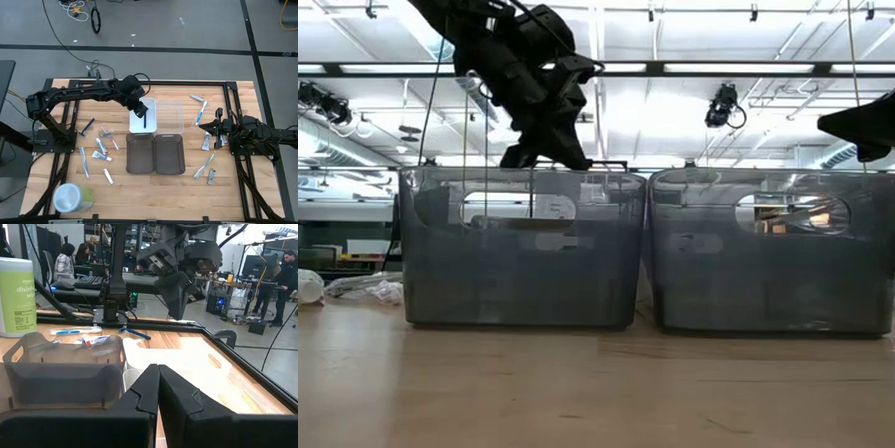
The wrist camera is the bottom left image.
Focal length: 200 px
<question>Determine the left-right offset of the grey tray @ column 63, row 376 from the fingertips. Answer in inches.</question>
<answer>5.6 inches left</answer>
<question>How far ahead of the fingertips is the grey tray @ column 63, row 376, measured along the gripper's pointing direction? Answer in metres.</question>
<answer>0.186 metres</answer>
